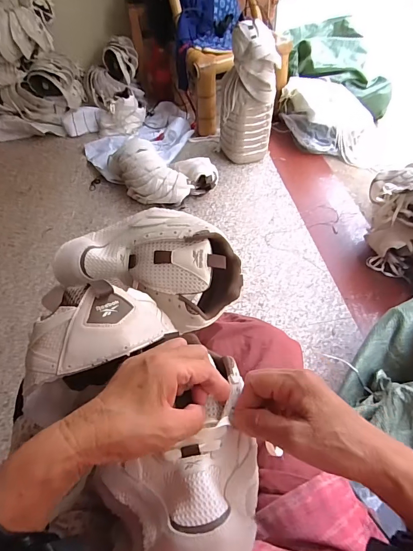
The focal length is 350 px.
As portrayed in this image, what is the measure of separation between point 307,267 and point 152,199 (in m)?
0.571

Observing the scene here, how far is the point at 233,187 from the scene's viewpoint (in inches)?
53.73

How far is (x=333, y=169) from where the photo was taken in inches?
57.27

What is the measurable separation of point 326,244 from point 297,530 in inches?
37.15

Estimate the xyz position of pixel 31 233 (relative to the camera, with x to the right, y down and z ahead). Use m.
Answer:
(-0.604, -0.144, 1.217)

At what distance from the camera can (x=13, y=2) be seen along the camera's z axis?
1.505 meters

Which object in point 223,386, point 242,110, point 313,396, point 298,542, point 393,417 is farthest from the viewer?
point 242,110

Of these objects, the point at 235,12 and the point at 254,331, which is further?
the point at 235,12

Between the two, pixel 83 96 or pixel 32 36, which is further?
pixel 83 96

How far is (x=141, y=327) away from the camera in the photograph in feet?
1.116

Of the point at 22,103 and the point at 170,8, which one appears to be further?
the point at 22,103

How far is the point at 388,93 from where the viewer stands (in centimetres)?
167.1

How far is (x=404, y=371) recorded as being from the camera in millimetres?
784

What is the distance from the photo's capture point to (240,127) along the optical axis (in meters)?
1.339

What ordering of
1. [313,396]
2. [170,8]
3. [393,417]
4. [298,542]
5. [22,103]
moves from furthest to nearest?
[22,103] → [170,8] → [393,417] → [298,542] → [313,396]

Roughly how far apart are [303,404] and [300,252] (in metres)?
0.917

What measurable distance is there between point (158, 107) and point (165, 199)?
75.9 centimetres

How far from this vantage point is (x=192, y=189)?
1.238 m

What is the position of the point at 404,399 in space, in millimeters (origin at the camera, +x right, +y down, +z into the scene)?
(349, 217, 622)

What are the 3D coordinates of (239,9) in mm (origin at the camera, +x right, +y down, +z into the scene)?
(148, -1186, 1574)

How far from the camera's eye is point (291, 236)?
119.2cm

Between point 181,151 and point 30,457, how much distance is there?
1.407 m

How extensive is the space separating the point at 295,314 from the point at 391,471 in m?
0.760
